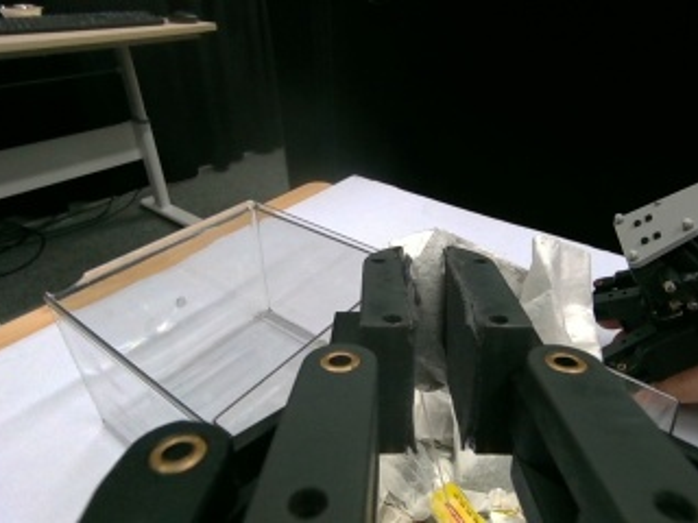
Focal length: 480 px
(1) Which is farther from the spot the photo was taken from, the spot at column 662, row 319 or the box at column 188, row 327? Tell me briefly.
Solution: The more distant is the box at column 188, row 327.
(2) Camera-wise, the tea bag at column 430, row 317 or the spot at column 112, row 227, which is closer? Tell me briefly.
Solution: The tea bag at column 430, row 317 is in front.
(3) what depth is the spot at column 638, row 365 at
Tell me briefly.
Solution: About 28.3 centimeters.
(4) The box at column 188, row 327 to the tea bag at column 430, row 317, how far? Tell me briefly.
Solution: approx 30.4 centimeters
